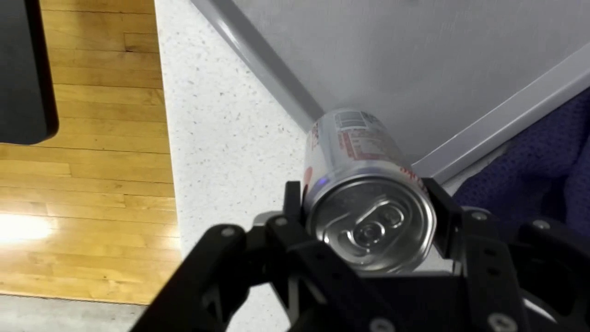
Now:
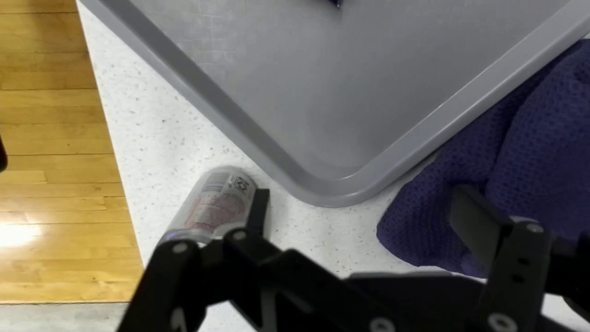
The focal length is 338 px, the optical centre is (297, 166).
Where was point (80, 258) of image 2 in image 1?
[94, 255]
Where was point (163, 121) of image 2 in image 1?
[220, 93]
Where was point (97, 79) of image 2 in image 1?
[160, 46]
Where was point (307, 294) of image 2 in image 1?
on the gripper
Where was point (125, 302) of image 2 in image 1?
[133, 304]
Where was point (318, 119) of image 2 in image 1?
[382, 102]
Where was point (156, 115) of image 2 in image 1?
[214, 86]
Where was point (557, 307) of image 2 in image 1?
out of view
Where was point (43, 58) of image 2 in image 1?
[81, 54]
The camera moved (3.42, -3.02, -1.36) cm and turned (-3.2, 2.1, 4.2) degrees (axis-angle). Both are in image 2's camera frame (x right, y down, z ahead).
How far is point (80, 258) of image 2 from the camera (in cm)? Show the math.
Same point in image 1: (94, 255)
Lens distortion: small
Corrected for the turn = (94, 255) rotated by (3.2, -2.1, -4.2) degrees = (86, 252)
Disparity in x = 86 − 80 = 6 px, too small to triangulate
Depth by eye ≈ 144.6 cm
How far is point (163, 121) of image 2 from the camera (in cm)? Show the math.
Same point in image 1: (220, 93)
Lens distortion: small
Corrected for the turn = (220, 93) rotated by (3.2, -2.1, -4.2) degrees = (200, 79)
Disparity in y = 79 − 121 = -42 px
Pixels from centre = 79 − 166 = -87 px
Depth = (focal length × move down − pixels from centre × move ahead) / disparity = (338 × (-3.02) − (-87) × (-1.36)) / (-42) = (-1020.76 − 118.32) / (-42) = -1139.08 / (-42) = 27.1 cm
